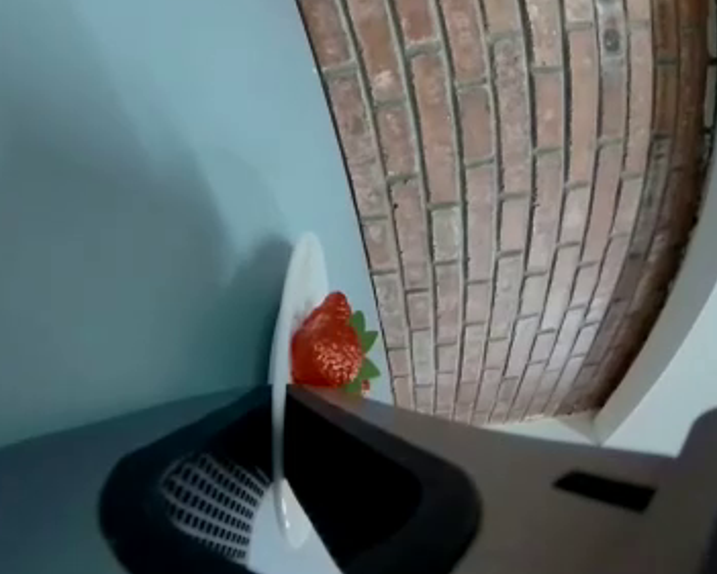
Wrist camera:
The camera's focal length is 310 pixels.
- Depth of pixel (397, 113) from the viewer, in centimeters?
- 40 centimeters
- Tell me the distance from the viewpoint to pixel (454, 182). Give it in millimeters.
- 470 millimeters
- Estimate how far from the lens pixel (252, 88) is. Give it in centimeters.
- 16 centimeters
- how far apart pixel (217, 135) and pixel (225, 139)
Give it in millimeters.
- 7 millimeters
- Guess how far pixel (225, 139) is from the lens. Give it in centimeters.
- 13 centimeters
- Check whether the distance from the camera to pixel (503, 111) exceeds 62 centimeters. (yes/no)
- no
